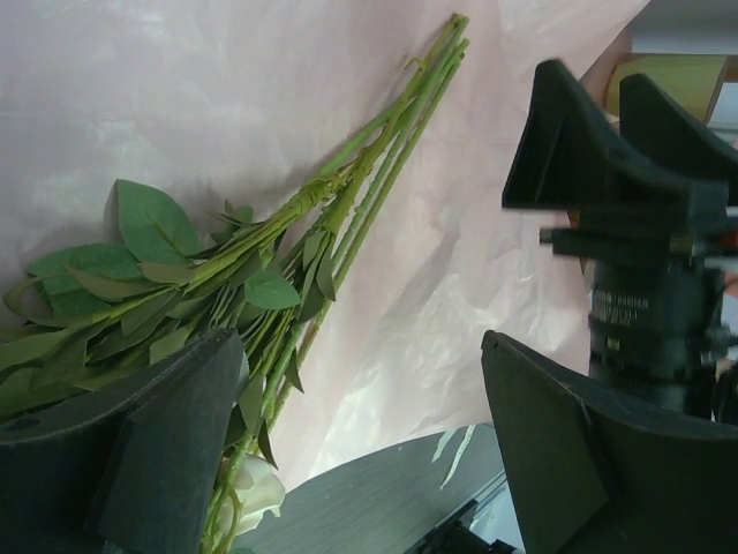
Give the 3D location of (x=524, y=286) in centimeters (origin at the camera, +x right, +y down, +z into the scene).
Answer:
(15.1, 0.7, 44.3)

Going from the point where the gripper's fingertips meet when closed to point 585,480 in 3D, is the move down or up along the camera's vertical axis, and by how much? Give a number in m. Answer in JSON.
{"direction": "down", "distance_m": 0.017}

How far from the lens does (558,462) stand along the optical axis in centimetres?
8.9

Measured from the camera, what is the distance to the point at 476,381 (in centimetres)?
43.3

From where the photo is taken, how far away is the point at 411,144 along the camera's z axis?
321 mm

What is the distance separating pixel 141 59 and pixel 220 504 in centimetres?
20.4

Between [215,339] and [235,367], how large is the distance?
1.9 centimetres

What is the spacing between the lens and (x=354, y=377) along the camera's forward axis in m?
0.37

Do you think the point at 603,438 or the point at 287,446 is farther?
the point at 287,446

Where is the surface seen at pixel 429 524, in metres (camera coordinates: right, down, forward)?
(0.087, 0.356, 0.653)

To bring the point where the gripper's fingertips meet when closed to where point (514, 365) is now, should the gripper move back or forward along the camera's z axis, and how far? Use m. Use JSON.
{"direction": "back", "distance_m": 0.035}

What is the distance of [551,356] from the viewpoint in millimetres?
455

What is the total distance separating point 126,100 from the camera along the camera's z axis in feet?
0.58

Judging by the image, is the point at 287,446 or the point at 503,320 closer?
the point at 287,446

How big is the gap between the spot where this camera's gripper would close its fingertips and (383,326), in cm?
22.5

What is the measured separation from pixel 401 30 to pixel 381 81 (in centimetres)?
3.5

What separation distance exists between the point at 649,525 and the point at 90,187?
0.20 meters

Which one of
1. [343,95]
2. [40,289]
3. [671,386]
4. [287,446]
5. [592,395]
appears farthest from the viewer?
[287,446]

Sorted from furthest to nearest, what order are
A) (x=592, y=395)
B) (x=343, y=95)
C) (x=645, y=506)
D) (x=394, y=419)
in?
1. (x=394, y=419)
2. (x=343, y=95)
3. (x=592, y=395)
4. (x=645, y=506)

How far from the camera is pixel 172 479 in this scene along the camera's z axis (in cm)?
9.6

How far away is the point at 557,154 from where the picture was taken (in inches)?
8.90

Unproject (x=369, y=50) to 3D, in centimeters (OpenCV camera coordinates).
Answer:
(0.0, -13.5, 26.5)

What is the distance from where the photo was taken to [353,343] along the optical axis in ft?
1.15

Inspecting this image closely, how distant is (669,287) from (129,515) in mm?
219

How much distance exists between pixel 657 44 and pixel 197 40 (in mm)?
606

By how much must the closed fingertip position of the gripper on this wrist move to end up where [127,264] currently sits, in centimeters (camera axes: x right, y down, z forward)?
(-9.7, -2.4, 3.6)

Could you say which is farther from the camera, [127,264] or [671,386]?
[671,386]
